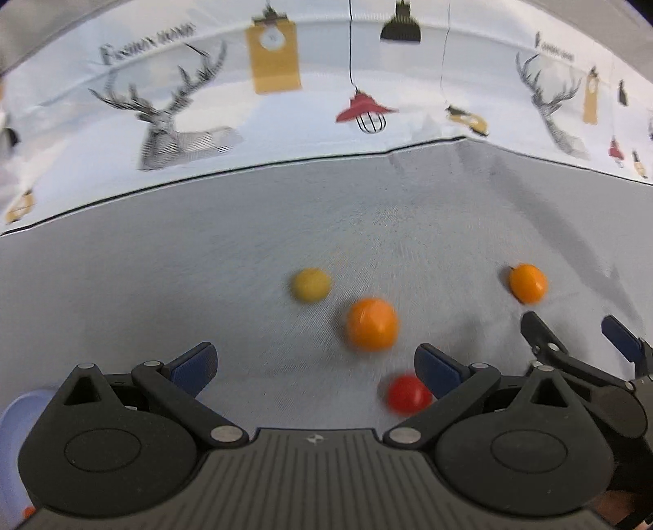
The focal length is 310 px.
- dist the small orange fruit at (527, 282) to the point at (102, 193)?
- 44.4 centimetres.
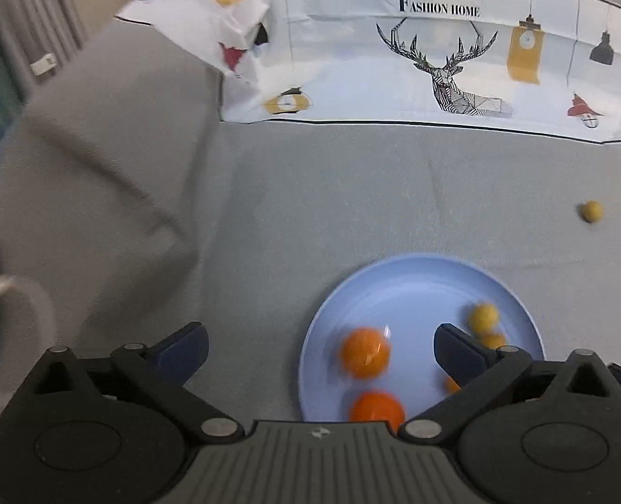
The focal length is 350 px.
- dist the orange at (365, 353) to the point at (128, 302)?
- 16.2 centimetres.
